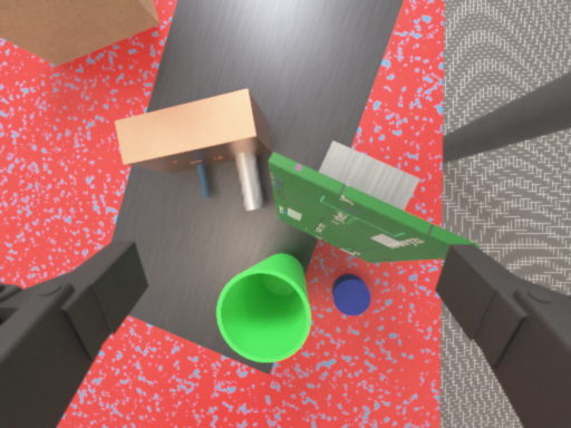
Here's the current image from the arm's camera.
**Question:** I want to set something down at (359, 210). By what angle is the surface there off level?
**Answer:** Roughly 72 deg.

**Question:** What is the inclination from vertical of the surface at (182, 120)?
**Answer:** Roughly 90 deg.

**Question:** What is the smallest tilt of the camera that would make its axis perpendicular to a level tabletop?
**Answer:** Roughly 8 deg.

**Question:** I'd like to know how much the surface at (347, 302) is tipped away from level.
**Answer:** Roughly 0 deg.

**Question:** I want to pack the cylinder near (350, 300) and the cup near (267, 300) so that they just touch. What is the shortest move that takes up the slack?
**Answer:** Roughly 3.0cm.

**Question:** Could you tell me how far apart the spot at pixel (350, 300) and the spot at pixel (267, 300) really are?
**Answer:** Roughly 8.5cm.

